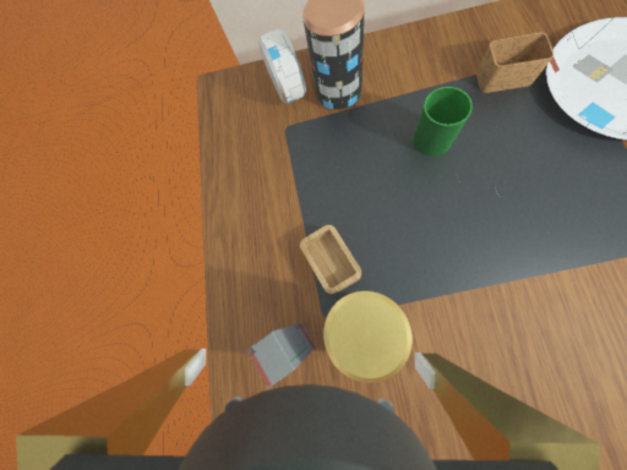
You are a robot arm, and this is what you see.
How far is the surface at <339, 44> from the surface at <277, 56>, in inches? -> 3.3
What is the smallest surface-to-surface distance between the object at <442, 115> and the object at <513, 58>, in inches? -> 2.9
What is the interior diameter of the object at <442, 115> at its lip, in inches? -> 1.9
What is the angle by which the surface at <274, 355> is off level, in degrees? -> 0
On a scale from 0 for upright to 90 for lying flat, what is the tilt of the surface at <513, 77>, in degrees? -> 0
